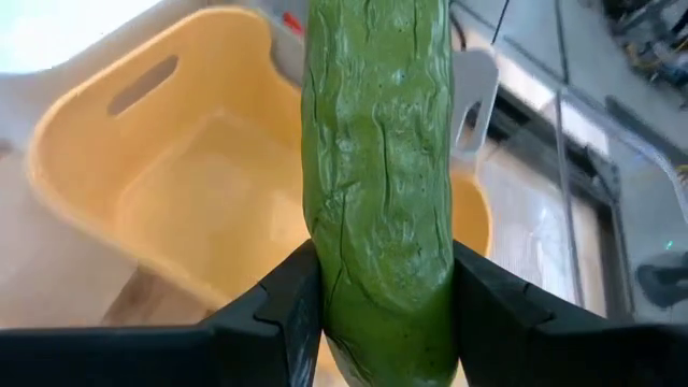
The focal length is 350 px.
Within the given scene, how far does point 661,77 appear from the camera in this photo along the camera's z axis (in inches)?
157.07

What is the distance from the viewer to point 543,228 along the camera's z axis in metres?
0.365

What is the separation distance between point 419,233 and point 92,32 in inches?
10.46

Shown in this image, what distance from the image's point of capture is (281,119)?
0.243 meters

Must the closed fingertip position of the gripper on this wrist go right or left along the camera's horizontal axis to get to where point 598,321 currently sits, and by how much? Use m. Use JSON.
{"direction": "right", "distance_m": 0.031}

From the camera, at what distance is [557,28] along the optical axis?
3362mm

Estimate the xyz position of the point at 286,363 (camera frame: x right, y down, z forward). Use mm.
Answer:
(-12, 32, 66)

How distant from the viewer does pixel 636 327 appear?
41 millimetres

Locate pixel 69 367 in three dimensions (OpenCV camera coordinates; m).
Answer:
(-0.029, 0.018, 0.036)

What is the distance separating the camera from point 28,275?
166 millimetres

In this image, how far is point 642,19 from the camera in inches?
157.15

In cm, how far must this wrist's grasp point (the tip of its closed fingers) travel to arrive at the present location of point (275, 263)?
12.5

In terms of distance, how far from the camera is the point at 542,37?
10.148 ft

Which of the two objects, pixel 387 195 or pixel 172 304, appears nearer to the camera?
pixel 387 195

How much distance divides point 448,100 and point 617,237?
0.430m

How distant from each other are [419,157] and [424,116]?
0.011m

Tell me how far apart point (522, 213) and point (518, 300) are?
12.92 inches

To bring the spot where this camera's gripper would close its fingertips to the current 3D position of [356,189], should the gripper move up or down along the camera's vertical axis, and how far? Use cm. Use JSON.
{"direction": "up", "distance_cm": 2.0}

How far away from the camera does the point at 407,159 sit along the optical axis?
8.6 cm

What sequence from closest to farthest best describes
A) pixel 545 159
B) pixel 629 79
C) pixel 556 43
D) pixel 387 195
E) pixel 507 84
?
pixel 387 195
pixel 545 159
pixel 507 84
pixel 556 43
pixel 629 79

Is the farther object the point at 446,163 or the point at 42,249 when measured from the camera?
the point at 42,249

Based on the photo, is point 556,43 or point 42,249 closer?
point 42,249

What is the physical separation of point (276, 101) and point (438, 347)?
193 mm

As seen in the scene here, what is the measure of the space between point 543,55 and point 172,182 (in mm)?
3443

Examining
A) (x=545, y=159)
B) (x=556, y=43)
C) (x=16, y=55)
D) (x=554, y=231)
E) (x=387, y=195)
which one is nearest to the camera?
(x=387, y=195)

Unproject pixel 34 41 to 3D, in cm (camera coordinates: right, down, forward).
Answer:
(-19.2, -9.4, 21.0)

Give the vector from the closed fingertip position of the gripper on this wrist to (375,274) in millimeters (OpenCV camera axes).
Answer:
(-5, 0, -26)
